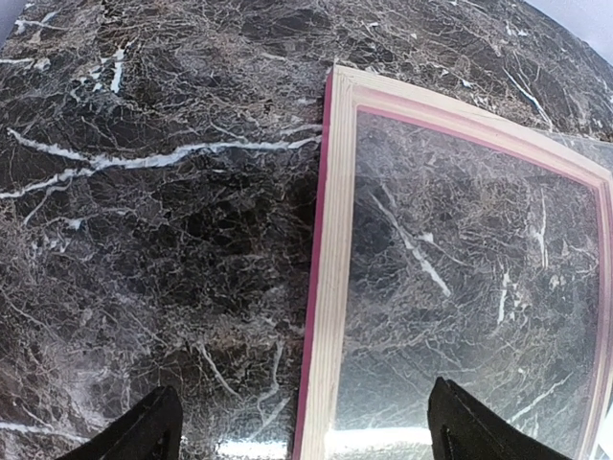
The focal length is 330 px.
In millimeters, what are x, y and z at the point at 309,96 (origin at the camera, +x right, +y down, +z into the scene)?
(8, -89, 204)

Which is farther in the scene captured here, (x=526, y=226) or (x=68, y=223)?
(x=526, y=226)

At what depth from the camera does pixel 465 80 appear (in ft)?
0.773

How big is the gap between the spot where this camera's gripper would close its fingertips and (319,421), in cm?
8.6

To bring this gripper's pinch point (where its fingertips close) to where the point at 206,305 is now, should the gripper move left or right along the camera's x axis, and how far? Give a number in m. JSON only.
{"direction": "left", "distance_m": 0.053}

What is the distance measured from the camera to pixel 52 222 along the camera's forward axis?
16.2 centimetres

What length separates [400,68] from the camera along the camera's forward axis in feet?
0.731

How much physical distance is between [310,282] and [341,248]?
25mm

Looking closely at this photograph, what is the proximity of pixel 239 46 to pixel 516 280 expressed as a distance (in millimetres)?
267

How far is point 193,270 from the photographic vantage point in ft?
0.573

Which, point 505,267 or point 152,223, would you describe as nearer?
point 152,223

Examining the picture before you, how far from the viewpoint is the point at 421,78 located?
0.225 meters

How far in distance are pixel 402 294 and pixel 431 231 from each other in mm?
47

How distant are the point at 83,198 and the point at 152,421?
0.487 feet

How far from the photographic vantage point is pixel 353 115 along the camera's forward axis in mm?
189

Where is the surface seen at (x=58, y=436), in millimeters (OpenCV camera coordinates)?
(-151, 129, 141)

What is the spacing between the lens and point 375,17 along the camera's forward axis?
22.9 cm

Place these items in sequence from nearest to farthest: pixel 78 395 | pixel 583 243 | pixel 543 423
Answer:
pixel 78 395 < pixel 543 423 < pixel 583 243

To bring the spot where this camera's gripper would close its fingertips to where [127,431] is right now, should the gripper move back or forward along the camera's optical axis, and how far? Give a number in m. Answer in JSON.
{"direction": "back", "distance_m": 0.030}

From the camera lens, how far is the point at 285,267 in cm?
18.4

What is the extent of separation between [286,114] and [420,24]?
163 mm

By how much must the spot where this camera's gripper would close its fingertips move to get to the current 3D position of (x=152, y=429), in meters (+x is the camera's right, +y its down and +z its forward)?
(-0.042, 0.000, -0.020)

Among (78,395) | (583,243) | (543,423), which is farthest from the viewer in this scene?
(583,243)

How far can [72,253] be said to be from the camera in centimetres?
16.2

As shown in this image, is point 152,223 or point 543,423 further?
point 543,423

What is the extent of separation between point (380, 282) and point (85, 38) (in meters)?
0.274

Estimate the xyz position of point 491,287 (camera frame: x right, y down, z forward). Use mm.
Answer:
(140, 41, 208)
